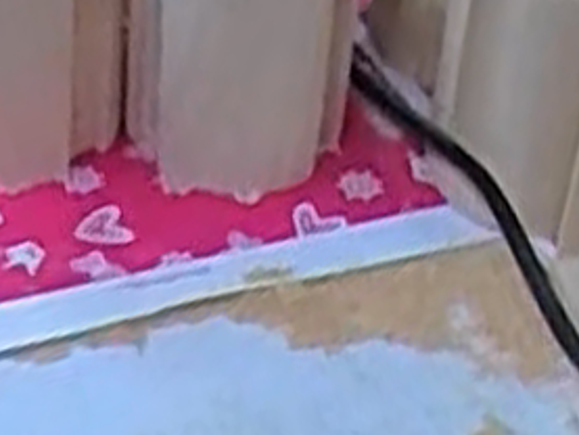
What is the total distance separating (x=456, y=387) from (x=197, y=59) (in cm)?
14.9

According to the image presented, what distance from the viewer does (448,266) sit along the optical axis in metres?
0.579

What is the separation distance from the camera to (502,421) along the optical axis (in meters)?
0.525

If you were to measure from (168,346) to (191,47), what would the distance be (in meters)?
0.111

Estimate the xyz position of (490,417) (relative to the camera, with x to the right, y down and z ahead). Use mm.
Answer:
(63, 63, 526)

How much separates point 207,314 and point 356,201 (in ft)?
0.281

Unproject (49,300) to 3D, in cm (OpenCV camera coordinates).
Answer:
(-7.8, 2.7, 53.8)

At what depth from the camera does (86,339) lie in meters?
0.530

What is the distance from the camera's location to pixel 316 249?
577mm

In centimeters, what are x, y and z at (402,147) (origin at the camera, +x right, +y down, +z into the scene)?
(4.3, -2.6, 63.2)

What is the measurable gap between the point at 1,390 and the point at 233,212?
0.117m

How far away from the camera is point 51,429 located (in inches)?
19.53

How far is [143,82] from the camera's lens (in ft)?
1.964

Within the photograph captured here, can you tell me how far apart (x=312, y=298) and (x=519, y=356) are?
0.071 m

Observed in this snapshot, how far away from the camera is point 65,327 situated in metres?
0.531

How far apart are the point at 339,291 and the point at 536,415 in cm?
8.0

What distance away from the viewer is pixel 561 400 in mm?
533

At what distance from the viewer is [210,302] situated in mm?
549
